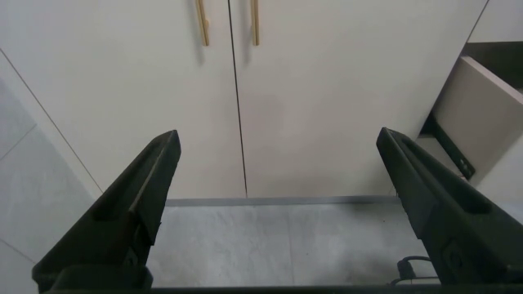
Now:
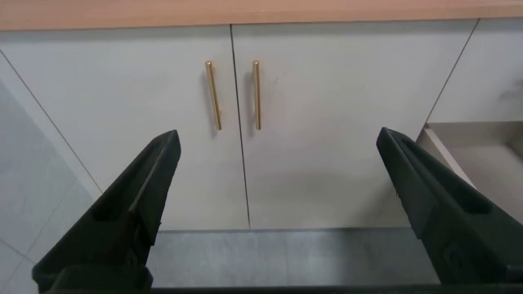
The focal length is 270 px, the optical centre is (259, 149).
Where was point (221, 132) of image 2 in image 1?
[208, 53]
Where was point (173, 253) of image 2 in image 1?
[159, 227]
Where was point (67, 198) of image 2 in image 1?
[24, 146]
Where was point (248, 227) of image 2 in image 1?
[245, 196]
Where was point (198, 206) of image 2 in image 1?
[186, 165]
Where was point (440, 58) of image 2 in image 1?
out of view
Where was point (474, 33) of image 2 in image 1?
out of view
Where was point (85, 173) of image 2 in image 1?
[47, 117]
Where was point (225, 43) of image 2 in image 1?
out of view
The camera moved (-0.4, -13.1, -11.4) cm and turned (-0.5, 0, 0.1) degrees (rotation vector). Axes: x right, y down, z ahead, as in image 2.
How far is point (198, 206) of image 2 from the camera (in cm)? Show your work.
Same point in image 1: (186, 165)
Lens distortion: small
Without the rotation = (186, 165) rotated by (0.5, 0, -0.1) degrees = (186, 163)
Shift in y = 163 - 206 = -43 px
Pixels from centre = 163 - 149 = 14 px
Depth = (focal length × move down - pixels from centre × move ahead) / shift = (270 × (-13.1) - 14 × (-11.4)) / (-43) = (-3537 - (-159.6)) / (-43) = -3377.4 / (-43) = 78.5 cm
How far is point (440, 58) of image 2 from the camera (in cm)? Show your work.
Same point in image 1: out of view, so can't triangulate
Estimated depth ≈ 47.7 cm
